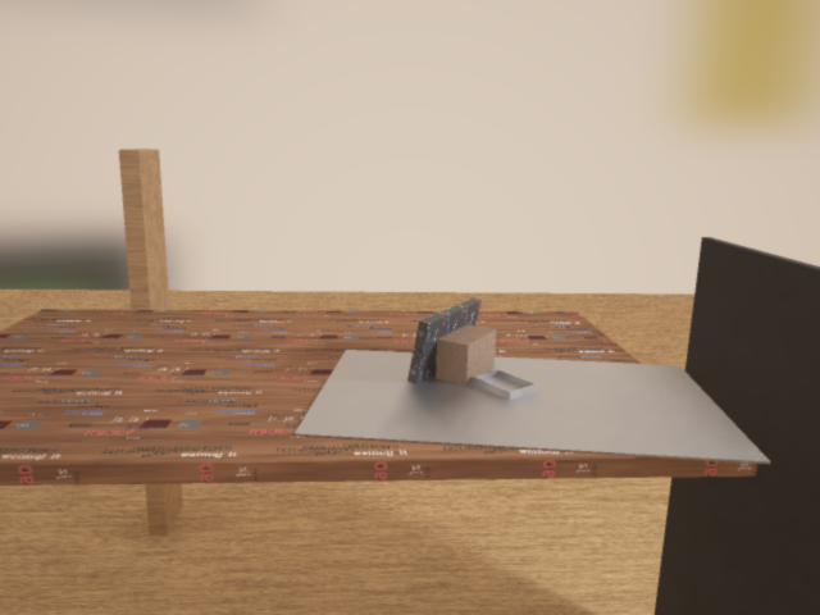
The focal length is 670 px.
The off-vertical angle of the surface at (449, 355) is 0°.
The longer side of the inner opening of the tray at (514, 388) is 72 millimetres.
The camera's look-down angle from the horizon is 14°.
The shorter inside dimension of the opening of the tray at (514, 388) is 50 millimetres.
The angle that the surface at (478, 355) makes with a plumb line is 0°.
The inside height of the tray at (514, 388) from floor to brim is 9 millimetres.
